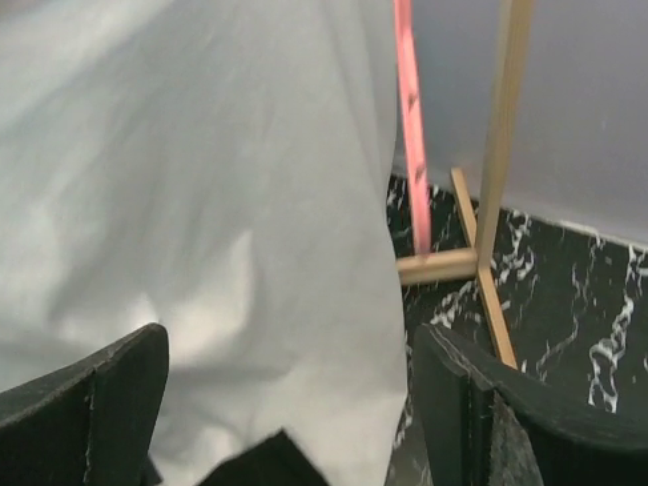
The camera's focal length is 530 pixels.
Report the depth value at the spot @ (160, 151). 32.3cm
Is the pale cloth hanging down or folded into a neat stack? Hanging down
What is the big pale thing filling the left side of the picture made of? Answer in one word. Fabric
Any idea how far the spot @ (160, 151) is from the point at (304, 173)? 11.9cm
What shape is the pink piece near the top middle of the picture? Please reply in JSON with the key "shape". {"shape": "long, narrow strip"}
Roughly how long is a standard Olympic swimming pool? 50 metres
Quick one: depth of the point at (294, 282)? 46.4cm
